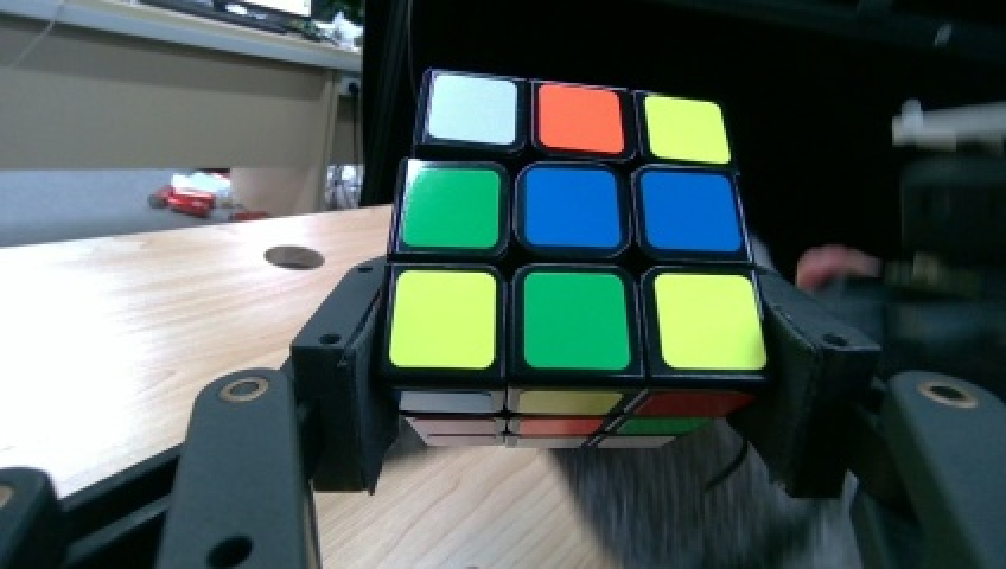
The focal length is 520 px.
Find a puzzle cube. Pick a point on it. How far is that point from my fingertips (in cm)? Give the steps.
Where the fingertips would meet: pixel (546, 318), depth ≈ 11.4 cm
Puzzle cube: pixel (575, 254), depth ≈ 8.6 cm
Ahead = object depth − fingertip depth = 8.6 − 11.4 = -2.8 cm
Right of the fingertips ≈ 0.3 cm
Down from the fingertips ≈ -1.2 cm
Straight-line distance = √(ahead² + right² + down²) = √((-2.8)² + 0.3² + (-1.2)²) = 3.1 cm
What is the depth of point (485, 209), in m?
0.089
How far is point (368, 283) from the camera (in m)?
0.091
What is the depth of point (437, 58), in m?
1.413
